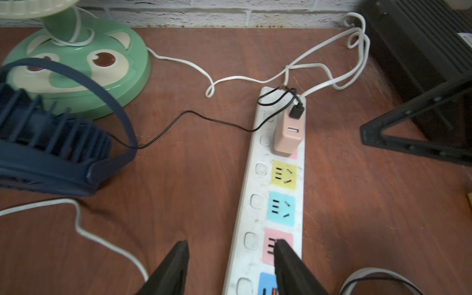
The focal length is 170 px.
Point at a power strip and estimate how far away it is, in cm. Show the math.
Pixel: (258, 184)
Edge pixels: (239, 201), (303, 213)
Size in pixels = √((303 − 239)² + (213 − 201)²) = 65 px
True size ≈ 7.9 cm
Distance from the camera = focal length × true size / size in pixels = 170 × 7.9 / 65 = 20.7 cm
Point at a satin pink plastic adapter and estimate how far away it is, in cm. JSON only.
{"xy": [287, 137], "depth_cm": 19.1}
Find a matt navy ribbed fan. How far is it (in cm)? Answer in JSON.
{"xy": [51, 153], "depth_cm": 13.8}
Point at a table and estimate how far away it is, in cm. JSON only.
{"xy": [194, 194], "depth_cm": 22.5}
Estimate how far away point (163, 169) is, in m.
0.234
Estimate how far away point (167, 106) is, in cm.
27.6
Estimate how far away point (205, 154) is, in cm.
25.0
